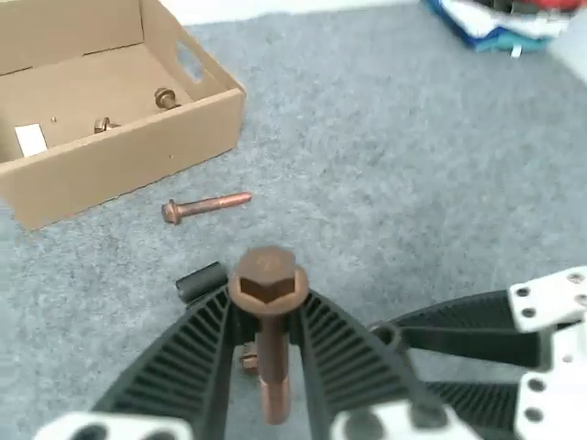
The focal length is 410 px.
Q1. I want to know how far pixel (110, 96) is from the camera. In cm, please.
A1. ~40.3 cm

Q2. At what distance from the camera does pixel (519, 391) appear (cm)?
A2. ~13.6 cm

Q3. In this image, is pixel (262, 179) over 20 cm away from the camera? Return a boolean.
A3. True

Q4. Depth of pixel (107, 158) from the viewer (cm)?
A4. ~30.1 cm

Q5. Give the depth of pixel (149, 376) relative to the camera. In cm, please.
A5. ~9.0 cm

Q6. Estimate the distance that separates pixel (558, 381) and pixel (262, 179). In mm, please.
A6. ~287 mm

